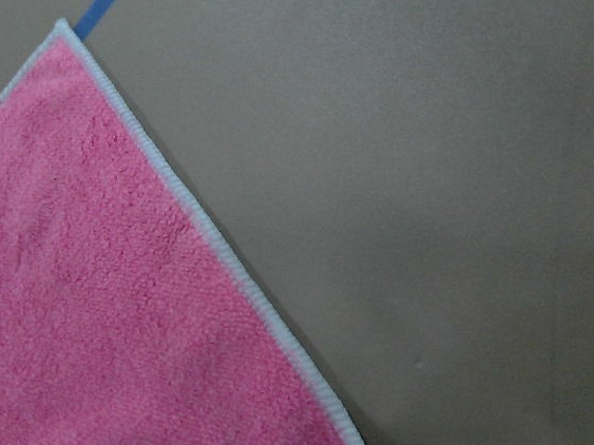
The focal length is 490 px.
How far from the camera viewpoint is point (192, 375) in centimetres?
17.8

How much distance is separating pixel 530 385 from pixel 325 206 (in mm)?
84

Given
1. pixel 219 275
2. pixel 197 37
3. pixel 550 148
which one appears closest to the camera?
pixel 550 148

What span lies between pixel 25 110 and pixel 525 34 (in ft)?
0.702

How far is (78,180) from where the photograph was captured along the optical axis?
0.699 ft

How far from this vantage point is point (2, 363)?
21.6 centimetres

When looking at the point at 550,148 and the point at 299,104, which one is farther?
the point at 299,104

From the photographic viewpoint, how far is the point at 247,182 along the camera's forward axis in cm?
18.4

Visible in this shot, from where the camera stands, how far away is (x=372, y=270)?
16.3 cm

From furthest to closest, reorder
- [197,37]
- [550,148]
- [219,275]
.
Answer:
[197,37]
[219,275]
[550,148]

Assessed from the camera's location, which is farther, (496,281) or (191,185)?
(191,185)

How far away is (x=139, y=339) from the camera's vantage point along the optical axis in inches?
7.46

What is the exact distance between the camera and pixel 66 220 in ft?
0.696

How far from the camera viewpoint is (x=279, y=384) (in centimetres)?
16.5

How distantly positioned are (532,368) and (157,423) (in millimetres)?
129

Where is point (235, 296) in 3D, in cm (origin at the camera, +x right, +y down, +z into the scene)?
(-2.2, 2.7, 17.6)

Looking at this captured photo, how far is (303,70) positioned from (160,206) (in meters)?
0.077

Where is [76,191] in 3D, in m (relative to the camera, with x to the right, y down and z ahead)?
(-0.097, -0.014, 0.212)

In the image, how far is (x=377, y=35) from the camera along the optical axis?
17.2cm

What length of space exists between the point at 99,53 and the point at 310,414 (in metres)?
0.180

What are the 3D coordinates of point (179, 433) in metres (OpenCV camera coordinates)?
(-0.042, 0.077, 0.176)

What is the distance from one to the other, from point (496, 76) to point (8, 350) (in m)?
0.227

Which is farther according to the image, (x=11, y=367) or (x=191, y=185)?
(x=11, y=367)
